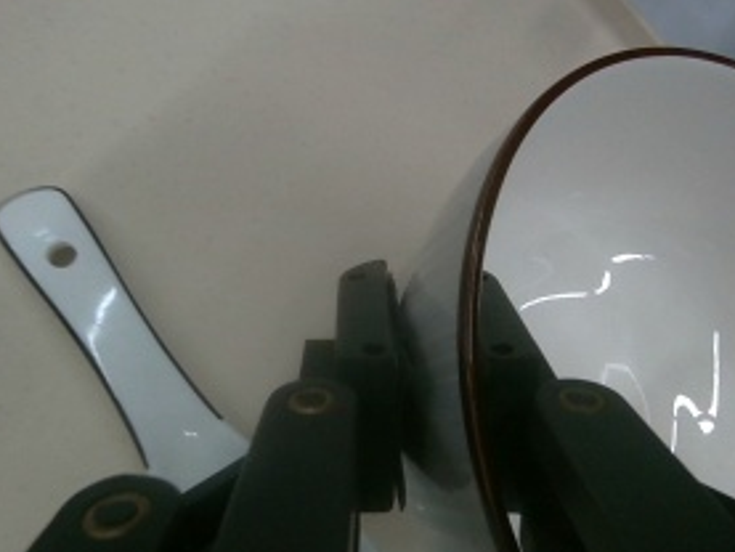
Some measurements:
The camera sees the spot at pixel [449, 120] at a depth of 194 millimeters.
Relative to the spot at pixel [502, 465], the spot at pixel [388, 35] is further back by 120 millimeters.
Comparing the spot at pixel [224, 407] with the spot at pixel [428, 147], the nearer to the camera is the spot at pixel [224, 407].
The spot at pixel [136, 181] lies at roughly 145 millimeters from the camera.
